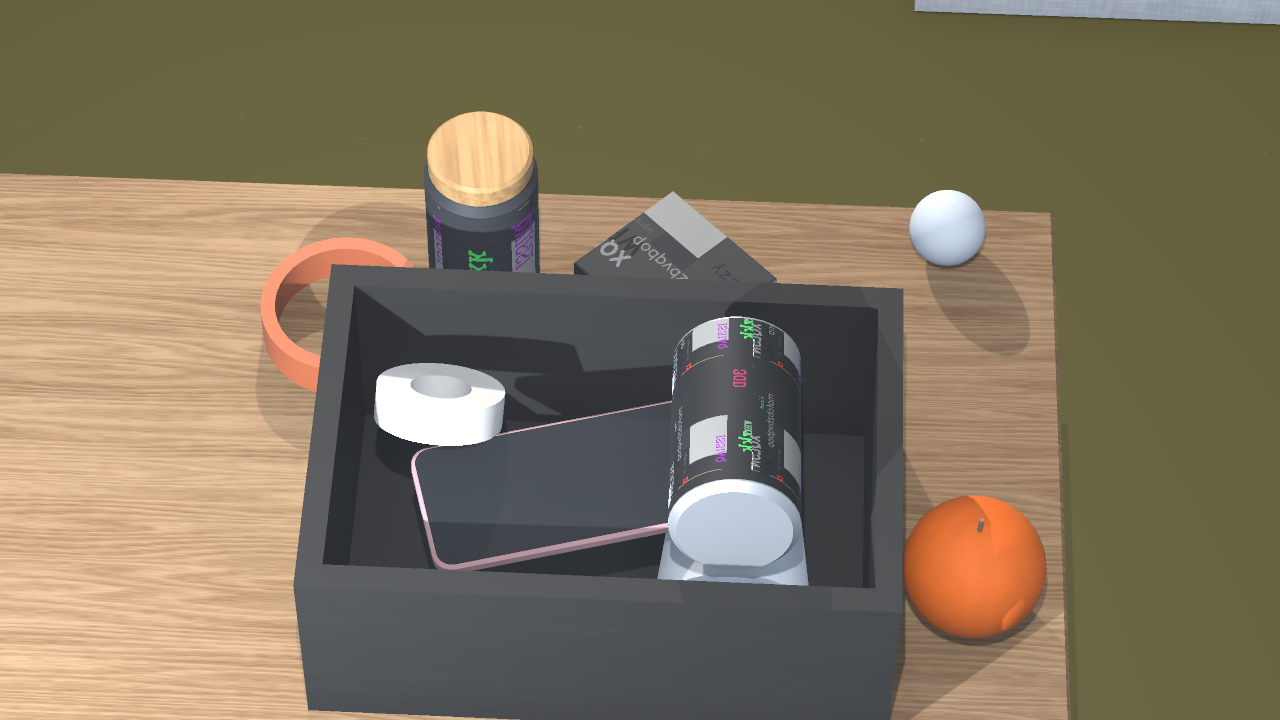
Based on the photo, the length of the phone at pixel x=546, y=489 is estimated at 0.13 m.
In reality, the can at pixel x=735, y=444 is 0.06 m wide.
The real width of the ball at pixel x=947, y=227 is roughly 0.04 m.
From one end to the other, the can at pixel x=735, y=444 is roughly 0.13 m.
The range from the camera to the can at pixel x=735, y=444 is 1.82 m.
